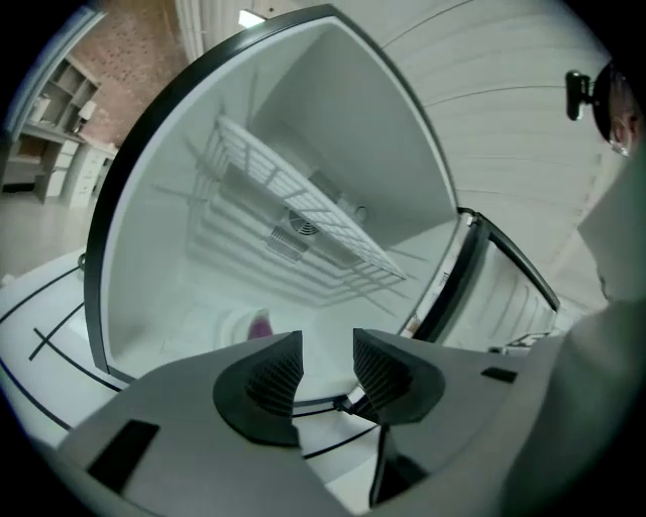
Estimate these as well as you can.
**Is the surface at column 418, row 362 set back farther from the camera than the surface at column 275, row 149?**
no

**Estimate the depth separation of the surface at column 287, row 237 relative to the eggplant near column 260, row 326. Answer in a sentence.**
Depth-wise, the surface at column 287, row 237 exceeds the eggplant near column 260, row 326 by 8.0 cm.

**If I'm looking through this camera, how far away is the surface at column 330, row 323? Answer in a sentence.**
The scene depth at the surface at column 330, row 323 is 36.7 cm.

